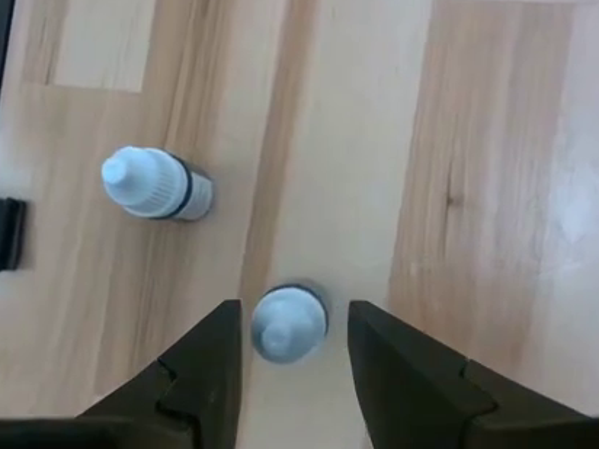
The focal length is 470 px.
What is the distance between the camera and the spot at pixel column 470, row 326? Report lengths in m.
approx. 0.139 m
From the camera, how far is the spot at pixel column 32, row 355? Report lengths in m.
approx. 0.153 m
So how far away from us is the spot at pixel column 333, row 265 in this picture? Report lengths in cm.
approx. 14.4 cm
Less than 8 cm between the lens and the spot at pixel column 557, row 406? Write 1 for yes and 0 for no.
1
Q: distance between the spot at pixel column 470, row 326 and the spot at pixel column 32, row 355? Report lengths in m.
approx. 0.142 m
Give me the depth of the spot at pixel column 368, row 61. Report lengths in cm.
approx. 14.6 cm
